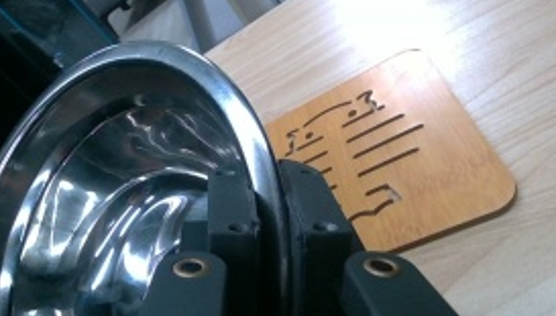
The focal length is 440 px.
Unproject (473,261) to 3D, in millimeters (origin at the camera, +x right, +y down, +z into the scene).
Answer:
(81, 44, 195)

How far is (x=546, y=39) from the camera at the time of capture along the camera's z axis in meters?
0.253

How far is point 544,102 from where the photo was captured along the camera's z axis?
0.229 metres

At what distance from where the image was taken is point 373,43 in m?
0.333

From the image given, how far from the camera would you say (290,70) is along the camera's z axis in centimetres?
37.2

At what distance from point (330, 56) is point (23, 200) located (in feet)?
0.850

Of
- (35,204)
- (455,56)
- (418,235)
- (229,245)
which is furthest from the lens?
(455,56)

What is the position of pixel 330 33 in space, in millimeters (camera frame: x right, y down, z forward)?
(42, -102, 374)

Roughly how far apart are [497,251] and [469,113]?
8.3 centimetres

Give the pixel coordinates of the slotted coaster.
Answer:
(394, 158)

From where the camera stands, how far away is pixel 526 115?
0.229 m

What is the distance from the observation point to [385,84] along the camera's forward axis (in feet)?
0.958

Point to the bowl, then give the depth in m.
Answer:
(100, 211), 0.156 m

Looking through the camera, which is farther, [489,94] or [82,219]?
[489,94]

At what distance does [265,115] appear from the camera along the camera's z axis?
348mm

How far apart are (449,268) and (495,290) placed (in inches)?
0.78

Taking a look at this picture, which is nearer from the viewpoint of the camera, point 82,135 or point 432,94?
point 82,135

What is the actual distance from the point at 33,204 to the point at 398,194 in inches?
6.68

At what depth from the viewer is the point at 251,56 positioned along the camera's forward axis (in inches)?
16.81
